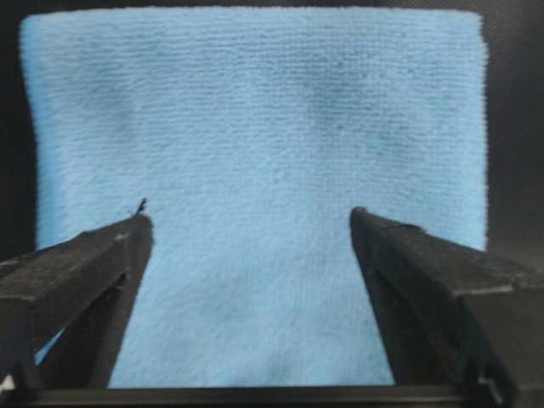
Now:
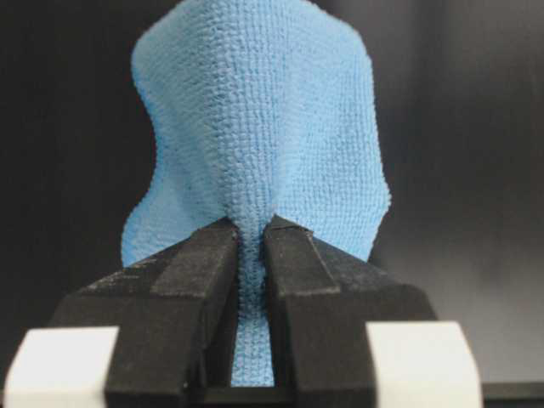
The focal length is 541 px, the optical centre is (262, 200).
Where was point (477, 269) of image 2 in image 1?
out of view
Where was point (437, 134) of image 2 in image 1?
out of view
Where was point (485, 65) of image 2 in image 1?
out of view
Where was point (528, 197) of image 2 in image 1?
out of view
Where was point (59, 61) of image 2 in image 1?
out of view
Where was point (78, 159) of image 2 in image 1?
out of view
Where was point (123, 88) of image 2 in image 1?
out of view
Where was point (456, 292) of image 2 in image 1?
out of view
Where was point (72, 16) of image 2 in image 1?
out of view
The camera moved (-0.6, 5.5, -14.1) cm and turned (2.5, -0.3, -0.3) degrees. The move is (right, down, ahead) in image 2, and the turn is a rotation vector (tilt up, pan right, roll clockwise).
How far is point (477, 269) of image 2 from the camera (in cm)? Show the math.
In image 1: out of view, so can't triangulate
Estimated depth: about 32.4 cm
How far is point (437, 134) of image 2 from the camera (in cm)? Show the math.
In image 1: out of view, so can't triangulate
Estimated depth: about 30.2 cm
